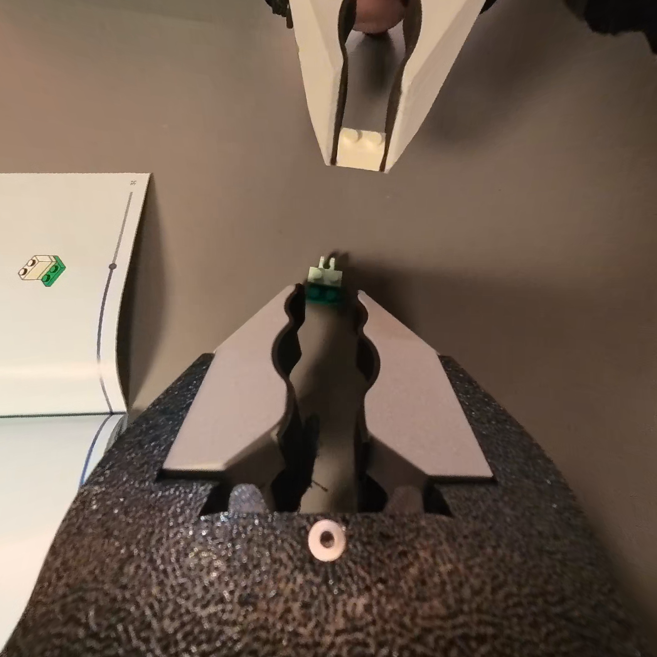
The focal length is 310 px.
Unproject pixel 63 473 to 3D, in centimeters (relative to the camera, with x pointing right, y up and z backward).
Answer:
(-10.1, -5.5, -11.7)

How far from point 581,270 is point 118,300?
229 millimetres

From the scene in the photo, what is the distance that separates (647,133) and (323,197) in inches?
7.89

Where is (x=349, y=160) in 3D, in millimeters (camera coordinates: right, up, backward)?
(7, 60, -110)

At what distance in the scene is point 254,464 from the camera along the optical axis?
66 mm

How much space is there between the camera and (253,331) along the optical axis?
0.342 ft

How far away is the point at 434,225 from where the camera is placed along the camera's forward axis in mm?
167

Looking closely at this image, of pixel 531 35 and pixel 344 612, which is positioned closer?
pixel 344 612

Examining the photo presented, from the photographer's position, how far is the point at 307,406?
14.4 centimetres

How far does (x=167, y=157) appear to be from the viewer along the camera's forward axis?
0.542ft

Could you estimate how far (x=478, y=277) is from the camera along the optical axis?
0.162m

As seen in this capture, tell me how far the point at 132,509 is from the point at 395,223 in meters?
0.159

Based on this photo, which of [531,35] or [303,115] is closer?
[303,115]

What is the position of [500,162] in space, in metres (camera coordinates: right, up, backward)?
(0.098, 0.095, -0.178)

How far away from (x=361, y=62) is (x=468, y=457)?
0.223 m

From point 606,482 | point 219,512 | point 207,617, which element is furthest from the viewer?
point 606,482

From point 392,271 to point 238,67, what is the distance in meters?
0.152

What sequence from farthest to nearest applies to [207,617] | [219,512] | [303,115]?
[303,115] → [219,512] → [207,617]

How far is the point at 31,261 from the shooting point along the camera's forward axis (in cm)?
13.6

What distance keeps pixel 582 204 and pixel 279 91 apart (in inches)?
7.23

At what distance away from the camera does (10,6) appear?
0.585 ft

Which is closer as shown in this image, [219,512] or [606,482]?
[219,512]

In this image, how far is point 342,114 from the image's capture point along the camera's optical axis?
0.106 meters
